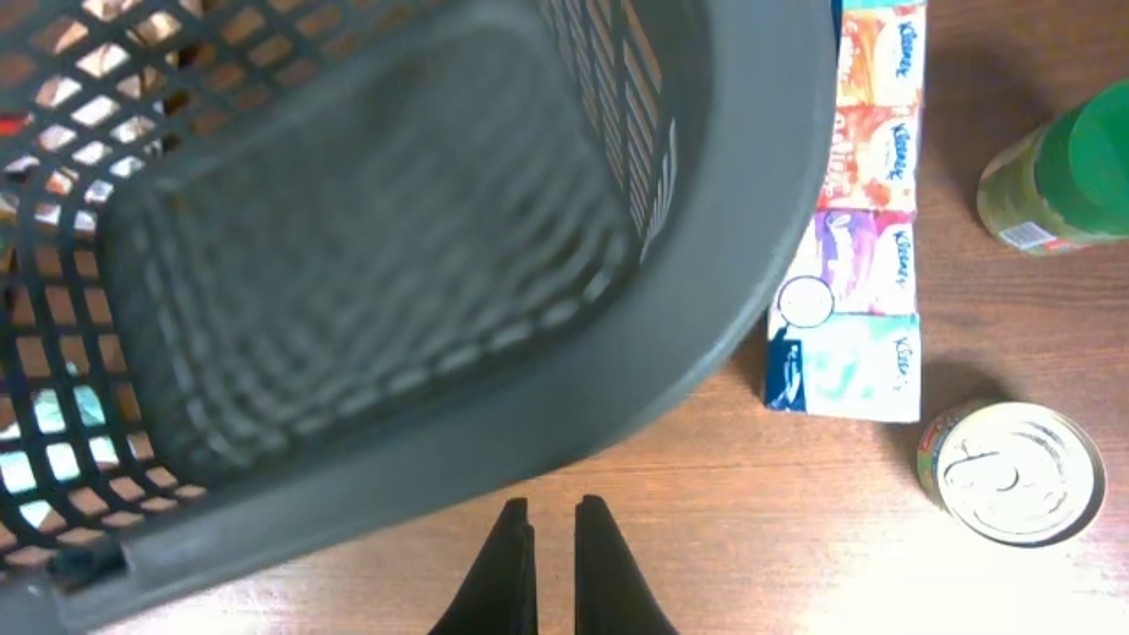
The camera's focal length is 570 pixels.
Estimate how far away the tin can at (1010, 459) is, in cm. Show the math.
Real size ≈ 7.4 cm
Edge pixels: (1010, 403), (1010, 545)
Apparent size = 545 - 403 = 142 px
Depth = focal length × real size / apparent size = 570 × 7.4 / 142 = 29.7 cm
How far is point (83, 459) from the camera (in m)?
0.37
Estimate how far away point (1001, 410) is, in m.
0.29
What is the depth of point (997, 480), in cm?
29.7
